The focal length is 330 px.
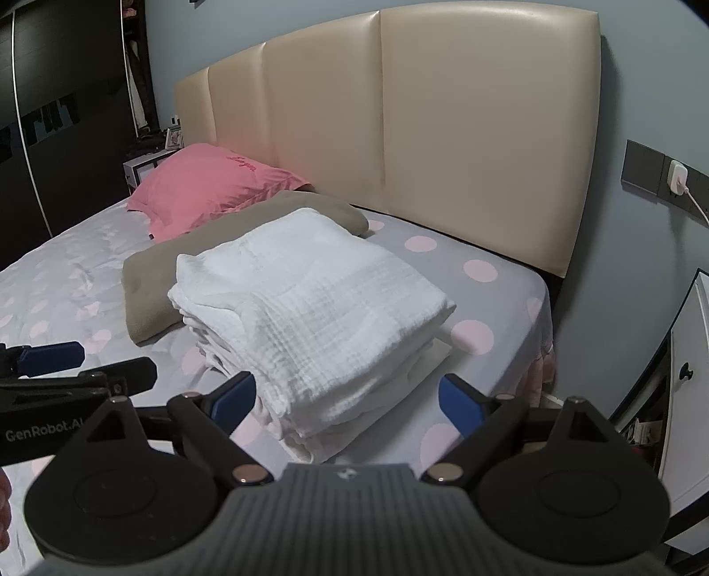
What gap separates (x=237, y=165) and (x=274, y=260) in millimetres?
666

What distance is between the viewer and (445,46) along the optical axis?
1.642 ft

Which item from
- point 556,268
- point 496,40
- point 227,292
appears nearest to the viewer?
point 227,292

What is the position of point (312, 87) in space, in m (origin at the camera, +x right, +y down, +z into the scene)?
(-0.108, -0.570, 0.764)

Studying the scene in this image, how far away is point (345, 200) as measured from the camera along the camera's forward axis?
910 millimetres

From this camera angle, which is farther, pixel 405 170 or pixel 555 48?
pixel 405 170

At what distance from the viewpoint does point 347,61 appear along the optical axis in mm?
656

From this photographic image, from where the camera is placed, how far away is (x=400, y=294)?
1.238ft

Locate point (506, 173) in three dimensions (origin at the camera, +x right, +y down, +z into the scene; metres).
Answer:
(0.308, -0.246, 0.573)

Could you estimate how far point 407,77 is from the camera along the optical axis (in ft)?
1.960

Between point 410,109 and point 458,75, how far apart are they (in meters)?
0.143

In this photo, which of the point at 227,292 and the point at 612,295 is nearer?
the point at 227,292

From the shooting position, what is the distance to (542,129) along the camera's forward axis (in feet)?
1.565

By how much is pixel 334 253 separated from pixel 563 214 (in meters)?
0.470

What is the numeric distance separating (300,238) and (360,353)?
0.188m

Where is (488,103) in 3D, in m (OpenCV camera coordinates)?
(0.263, -0.374, 0.518)

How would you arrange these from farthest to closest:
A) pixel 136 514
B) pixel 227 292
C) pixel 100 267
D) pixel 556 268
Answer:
pixel 100 267 > pixel 556 268 > pixel 227 292 > pixel 136 514

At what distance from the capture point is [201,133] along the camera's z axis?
4.198ft

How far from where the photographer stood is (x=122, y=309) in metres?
0.564

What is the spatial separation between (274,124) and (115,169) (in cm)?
164.6

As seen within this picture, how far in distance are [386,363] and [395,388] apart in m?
0.041

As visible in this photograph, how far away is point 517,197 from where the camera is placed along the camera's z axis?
1.916 ft
